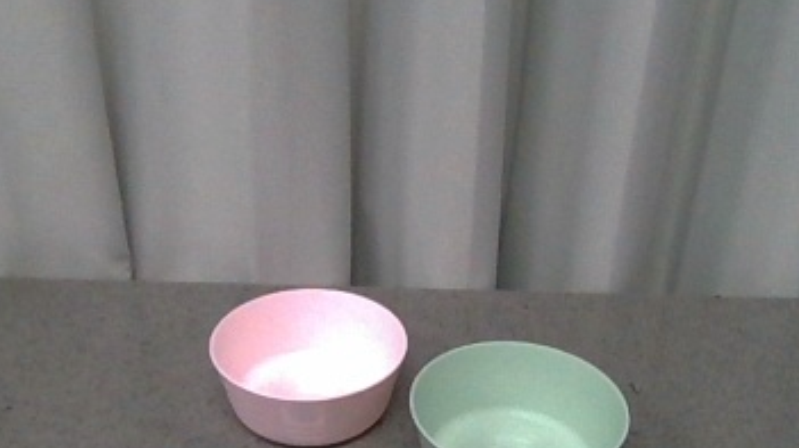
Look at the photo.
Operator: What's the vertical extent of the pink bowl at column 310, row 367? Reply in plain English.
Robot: I'd say 46 millimeters.
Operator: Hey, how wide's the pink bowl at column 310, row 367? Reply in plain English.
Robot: Approximately 113 millimeters.
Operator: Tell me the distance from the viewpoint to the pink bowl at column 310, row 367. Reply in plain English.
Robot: It's about 601 millimeters away.
